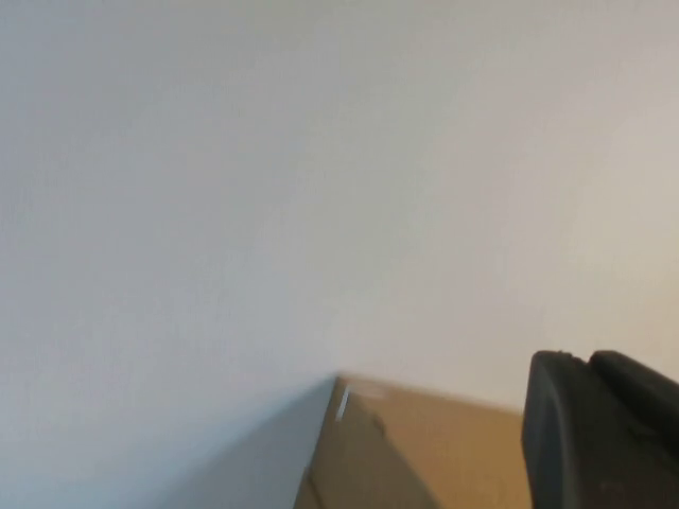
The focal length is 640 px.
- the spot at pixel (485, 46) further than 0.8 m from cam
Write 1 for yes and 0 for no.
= 0
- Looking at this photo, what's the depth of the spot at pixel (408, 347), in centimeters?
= 57.6
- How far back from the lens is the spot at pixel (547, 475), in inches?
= 4.0
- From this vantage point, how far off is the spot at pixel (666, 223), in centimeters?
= 62.7
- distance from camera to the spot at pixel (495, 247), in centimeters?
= 57.9
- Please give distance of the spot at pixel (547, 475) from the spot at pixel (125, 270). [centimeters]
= 42.8
